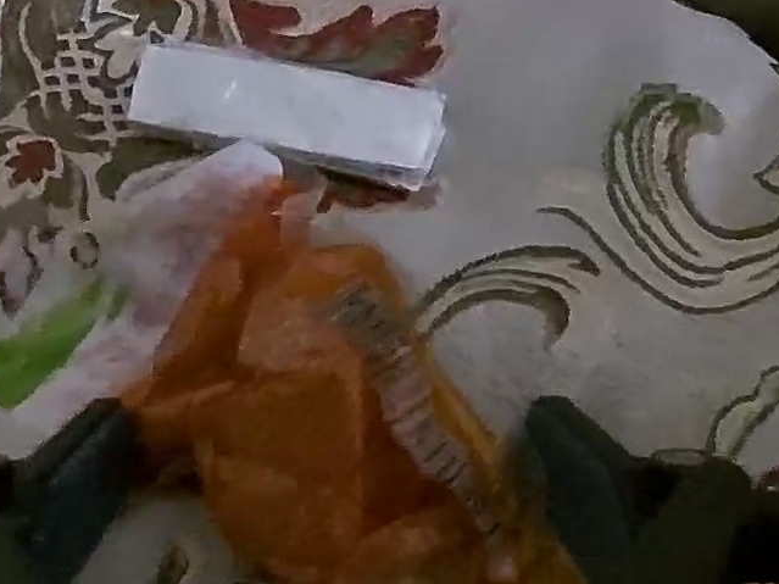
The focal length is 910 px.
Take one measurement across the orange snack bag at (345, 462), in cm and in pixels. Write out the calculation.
True span ≈ 4.5 cm
Edges: (226, 536), (457, 393)
Apparent span = sqrt((457 - 226)^2 + (536 - 393)^2) = 272 px
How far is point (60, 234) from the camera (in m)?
0.19
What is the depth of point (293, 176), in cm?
19.4
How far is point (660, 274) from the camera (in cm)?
16.9
